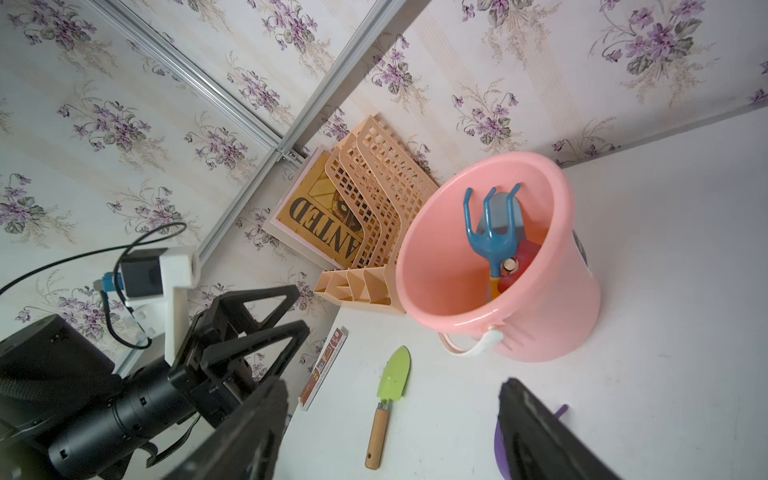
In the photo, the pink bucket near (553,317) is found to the right of the gripper.
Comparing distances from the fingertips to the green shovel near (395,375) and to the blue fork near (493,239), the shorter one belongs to the blue fork.
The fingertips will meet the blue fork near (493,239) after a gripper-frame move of 139 mm right, 74 mm down and 261 mm forward.
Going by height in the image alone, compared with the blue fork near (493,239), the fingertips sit lower.
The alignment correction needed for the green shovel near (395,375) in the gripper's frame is 12 mm right and 347 mm down.
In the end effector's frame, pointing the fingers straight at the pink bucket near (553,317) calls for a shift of 165 mm right and 99 mm down.
